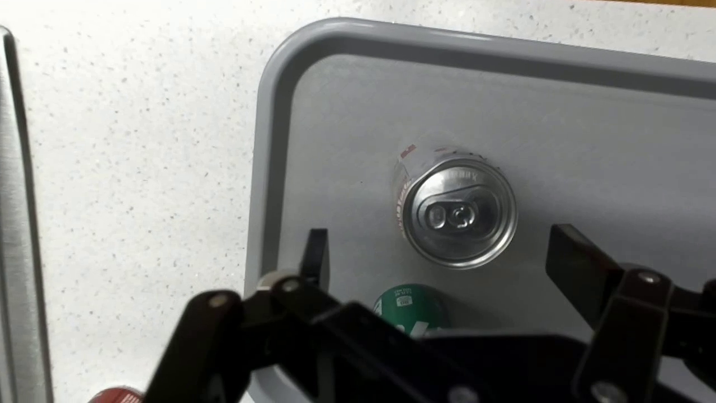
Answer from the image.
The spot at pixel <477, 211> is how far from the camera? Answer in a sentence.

The spot at pixel <477, 211> sits 18.8 centimetres from the camera.

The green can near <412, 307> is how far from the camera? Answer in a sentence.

The green can near <412, 307> sits 26.6 centimetres from the camera.

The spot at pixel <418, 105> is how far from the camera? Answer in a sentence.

The spot at pixel <418, 105> sits 28.2 centimetres from the camera.

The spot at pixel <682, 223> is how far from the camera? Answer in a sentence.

The spot at pixel <682, 223> sits 29.1 centimetres from the camera.

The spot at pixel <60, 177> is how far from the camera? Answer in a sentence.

The spot at pixel <60, 177> sits 30.5 centimetres from the camera.

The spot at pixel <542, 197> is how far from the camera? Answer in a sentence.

The spot at pixel <542, 197> sits 29.1 centimetres from the camera.

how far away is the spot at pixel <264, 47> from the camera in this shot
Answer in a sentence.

The distance between the lens and the spot at pixel <264, 47> is 28.0 centimetres.

